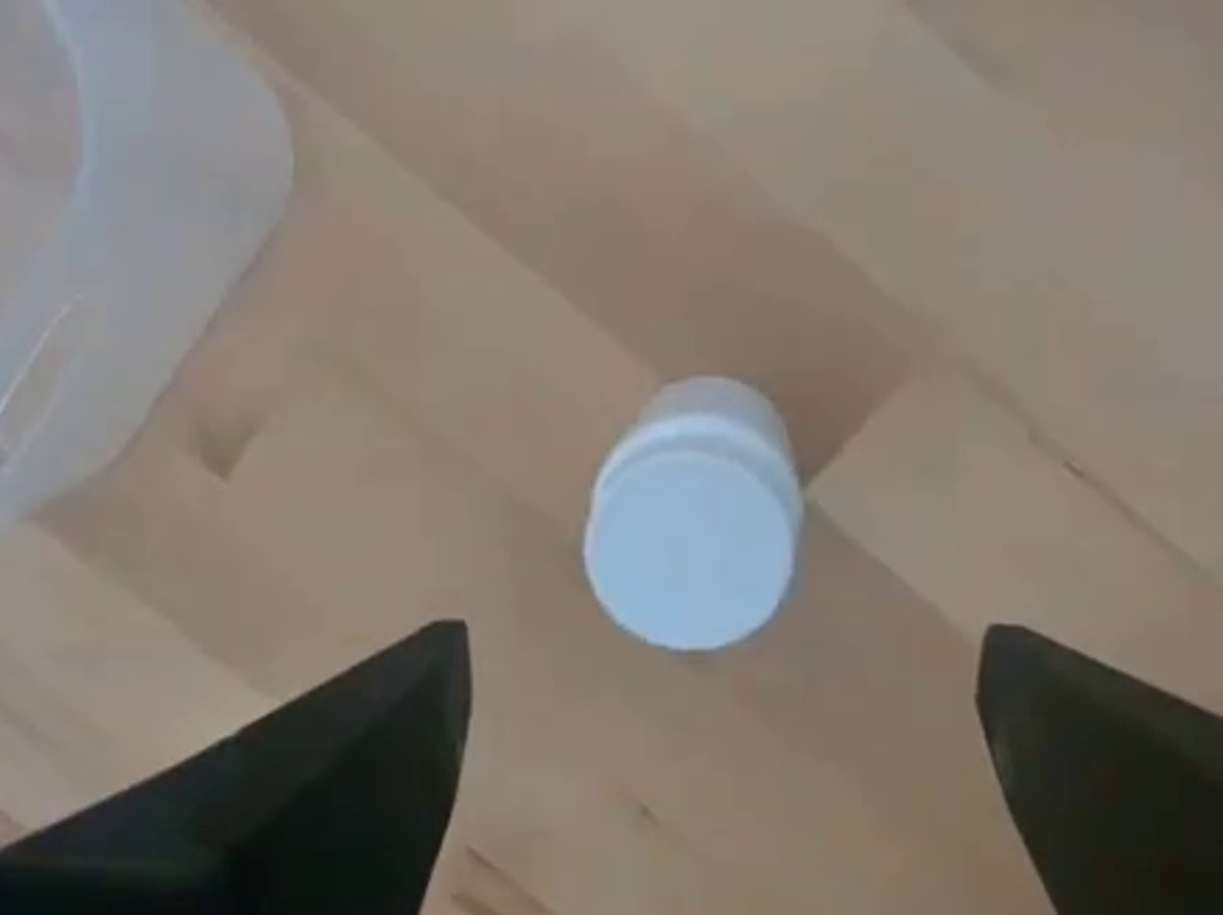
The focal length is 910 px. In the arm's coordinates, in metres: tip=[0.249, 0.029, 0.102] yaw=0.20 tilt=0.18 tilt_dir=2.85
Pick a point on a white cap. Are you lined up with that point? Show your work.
White cap: at (695, 524)
Going straight down, the gripper lands at: (745, 531)
Offset right in the image ~ -0.009 m
Offset up in the image ~ 0.001 m
Image right, in the arm's axes = (cos(yaw), sin(yaw)) = (cos(0.20), sin(0.20)) = (0.980, 0.199)
Image up, in the arm's axes = (-sin(yaw), cos(yaw)) = (-0.199, 0.980)
Move = offset right * image right + offset up * image up = -0.009 * (0.980, 0.199) + 0.001 * (-0.199, 0.980) = (-0.009, -0.001) m
Target = tip + move = (0.249, 0.029) + (-0.009, -0.001) = (0.240, 0.028) m
Distance to move = sqrt((-0.009)**2 + (-0.001)**2) = 0.009 m
Lined up (within 0.02 m)? 0.009 < 0.02, so yes
